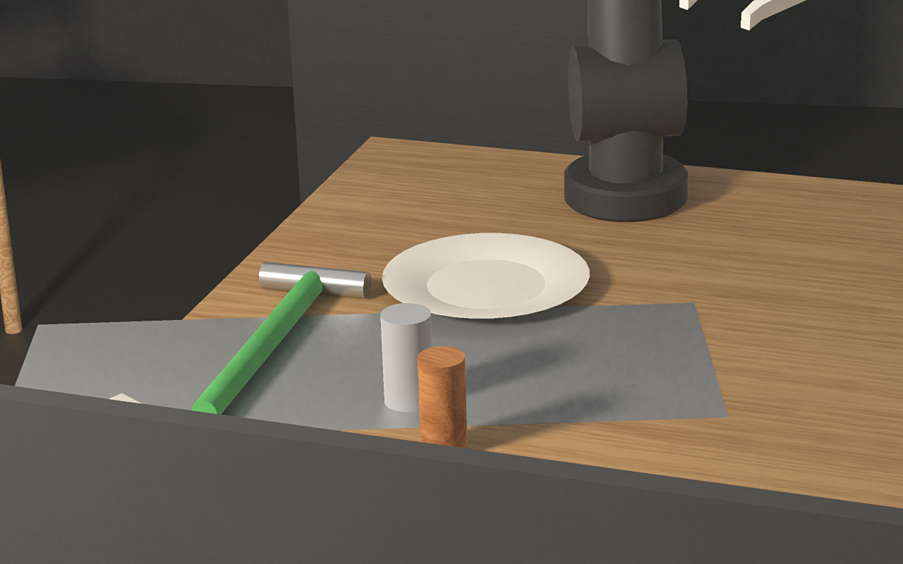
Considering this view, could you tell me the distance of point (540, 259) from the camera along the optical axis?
2103 millimetres

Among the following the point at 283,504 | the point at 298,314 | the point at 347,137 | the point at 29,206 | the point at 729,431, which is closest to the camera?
the point at 283,504

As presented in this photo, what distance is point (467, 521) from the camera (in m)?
1.345

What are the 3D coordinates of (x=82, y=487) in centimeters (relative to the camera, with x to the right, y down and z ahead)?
(-25.8, 14.4, 143.8)

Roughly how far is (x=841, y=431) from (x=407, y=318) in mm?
388

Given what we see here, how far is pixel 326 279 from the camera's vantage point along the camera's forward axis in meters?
2.046

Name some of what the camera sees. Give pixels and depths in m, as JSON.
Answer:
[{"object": "cylinder", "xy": [442, 396], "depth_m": 1.723}, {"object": "plate", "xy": [486, 275], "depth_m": 2.084}]

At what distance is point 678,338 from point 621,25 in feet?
1.269

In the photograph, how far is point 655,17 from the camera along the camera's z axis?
217.0cm

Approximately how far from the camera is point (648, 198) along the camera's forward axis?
219.7cm

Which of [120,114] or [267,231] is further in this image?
[120,114]

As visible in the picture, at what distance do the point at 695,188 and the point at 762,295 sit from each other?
0.286 meters

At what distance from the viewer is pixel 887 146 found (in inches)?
163.06

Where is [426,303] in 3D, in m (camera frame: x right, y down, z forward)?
(-0.024, 0.021, 2.008)

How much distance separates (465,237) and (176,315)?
145.3 centimetres

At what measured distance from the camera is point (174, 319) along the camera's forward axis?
3.501 m

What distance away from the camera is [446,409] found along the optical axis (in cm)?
172.9

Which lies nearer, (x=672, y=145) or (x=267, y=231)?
(x=267, y=231)
